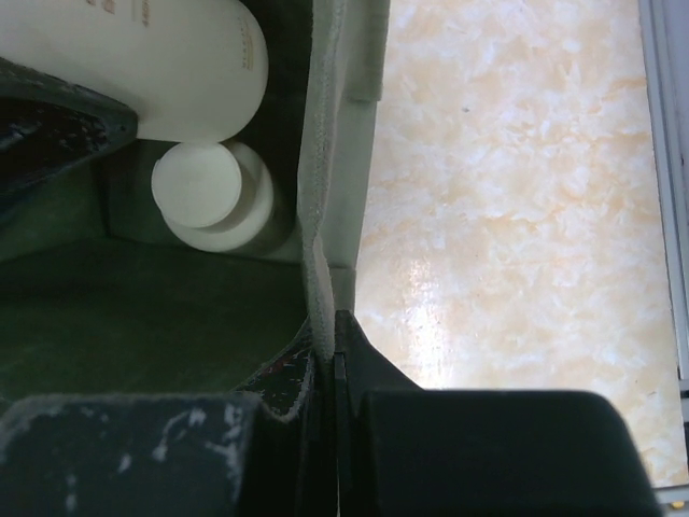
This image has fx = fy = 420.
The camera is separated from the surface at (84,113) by 4.2 inches.
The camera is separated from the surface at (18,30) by 3.8 inches.
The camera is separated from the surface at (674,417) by 14.9 inches.
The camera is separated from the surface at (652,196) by 15.0 inches.
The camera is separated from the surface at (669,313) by 14.9 inches.
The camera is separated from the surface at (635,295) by 14.9 inches.
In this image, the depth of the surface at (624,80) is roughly 15.0 inches.
